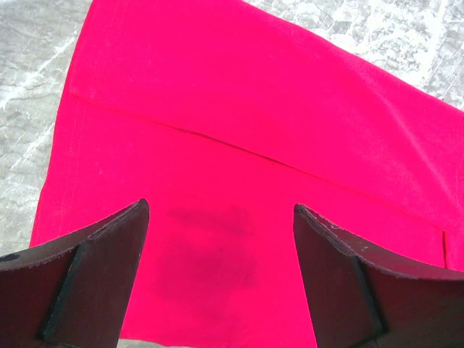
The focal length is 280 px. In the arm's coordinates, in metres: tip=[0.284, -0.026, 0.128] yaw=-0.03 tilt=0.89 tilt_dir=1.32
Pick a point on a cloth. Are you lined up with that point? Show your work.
Cloth: at (208, 109)
Spot straight below the gripper: (191, 192)
Offset right in the image ≈ 0.014 m
Offset up in the image ≈ 0.076 m
Image right, in the arm's axes = (cos(yaw), sin(yaw)) = (cos(-0.03), sin(-0.03)) = (1.000, -0.030)
Image up, in the arm's axes = (-sin(yaw), cos(yaw)) = (0.030, 1.000)
Move = offset right × image right + offset up × image up = 0.014 × (1.000, -0.030) + 0.076 × (0.030, 1.000) = (0.016, 0.076) m
Goal = tip + move = (0.284, -0.026) + (0.016, 0.076) = (0.300, 0.050) m
Distance to move = √(0.016² + 0.076²) = 0.078 m
Lined up (within 0.02 m)? 0.078 ≥ 0.02, so no
